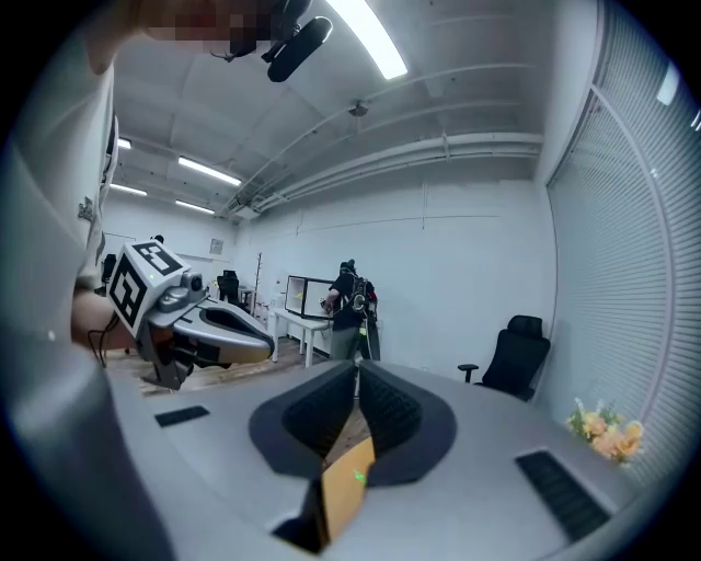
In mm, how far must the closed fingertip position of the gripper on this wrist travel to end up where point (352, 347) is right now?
1513

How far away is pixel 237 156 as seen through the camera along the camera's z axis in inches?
102.18

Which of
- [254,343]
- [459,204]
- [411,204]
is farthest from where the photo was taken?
[411,204]

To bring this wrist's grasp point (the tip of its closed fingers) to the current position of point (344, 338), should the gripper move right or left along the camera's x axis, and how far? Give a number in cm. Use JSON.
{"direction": "left", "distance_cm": 10.2}

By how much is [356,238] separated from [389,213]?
0.60m

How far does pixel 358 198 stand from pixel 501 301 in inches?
92.99

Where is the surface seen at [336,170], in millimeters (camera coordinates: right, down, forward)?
(-264, -1457, 1996)

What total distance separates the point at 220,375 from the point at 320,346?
1.57 meters

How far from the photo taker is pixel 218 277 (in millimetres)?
2720

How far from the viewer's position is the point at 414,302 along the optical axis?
73.51 inches

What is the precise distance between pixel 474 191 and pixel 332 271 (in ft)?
7.37

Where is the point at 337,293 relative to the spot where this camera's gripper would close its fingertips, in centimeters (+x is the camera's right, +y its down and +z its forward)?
(-16.7, 8.9, 144.4)

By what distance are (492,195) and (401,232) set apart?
3.883 feet

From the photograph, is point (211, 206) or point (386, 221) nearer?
point (386, 221)

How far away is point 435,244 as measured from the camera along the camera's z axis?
178.8cm

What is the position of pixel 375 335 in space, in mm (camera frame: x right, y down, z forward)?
(180, 554, 1530)

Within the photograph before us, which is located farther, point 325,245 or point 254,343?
point 325,245

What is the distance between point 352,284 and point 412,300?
2.617 feet

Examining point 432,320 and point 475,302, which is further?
point 432,320

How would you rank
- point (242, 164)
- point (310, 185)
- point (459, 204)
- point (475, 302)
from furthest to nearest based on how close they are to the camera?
point (242, 164) → point (310, 185) → point (459, 204) → point (475, 302)

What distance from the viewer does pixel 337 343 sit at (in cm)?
147.9

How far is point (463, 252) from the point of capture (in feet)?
5.25

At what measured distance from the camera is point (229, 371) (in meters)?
1.55

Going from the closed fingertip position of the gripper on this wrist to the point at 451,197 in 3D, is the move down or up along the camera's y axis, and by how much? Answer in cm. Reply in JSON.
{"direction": "up", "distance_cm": 102.0}

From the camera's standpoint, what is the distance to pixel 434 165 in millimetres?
1861

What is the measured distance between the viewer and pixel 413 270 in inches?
75.27

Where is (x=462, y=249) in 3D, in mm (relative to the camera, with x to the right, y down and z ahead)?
(1159, -314, 1608)
